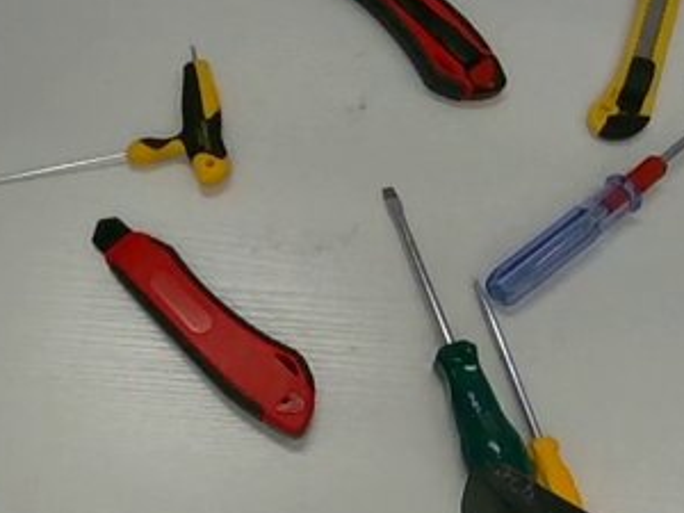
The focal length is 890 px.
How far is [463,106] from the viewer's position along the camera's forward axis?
529mm

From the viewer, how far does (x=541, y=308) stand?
48.6 cm

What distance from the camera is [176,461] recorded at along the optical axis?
1.444ft

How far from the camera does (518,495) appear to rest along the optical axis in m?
0.125

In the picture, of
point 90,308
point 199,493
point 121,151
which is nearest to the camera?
point 199,493

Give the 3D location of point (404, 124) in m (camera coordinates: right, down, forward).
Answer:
(0.034, -0.073, 0.522)

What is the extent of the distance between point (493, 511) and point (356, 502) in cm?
31.6

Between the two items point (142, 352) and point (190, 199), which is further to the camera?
point (190, 199)

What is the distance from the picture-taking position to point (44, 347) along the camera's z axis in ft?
1.502

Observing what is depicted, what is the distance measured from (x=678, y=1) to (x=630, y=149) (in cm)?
10.0

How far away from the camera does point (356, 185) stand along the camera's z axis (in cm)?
50.6

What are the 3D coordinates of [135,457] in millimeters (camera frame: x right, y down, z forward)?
(-105, 102, 439)

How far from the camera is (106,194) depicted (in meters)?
0.494

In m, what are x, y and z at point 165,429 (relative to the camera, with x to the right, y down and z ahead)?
(-0.091, 0.089, 0.446)

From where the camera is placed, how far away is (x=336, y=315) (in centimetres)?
47.6

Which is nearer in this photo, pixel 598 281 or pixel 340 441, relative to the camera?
pixel 340 441

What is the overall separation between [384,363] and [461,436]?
0.183 feet

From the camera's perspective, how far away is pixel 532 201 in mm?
510

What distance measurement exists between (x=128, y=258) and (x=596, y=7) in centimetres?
31.2

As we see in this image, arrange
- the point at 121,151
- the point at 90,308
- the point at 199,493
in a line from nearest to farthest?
the point at 199,493 < the point at 90,308 < the point at 121,151

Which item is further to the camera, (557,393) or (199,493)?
(557,393)

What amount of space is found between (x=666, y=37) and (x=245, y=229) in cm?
26.8

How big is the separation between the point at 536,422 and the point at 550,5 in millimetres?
251
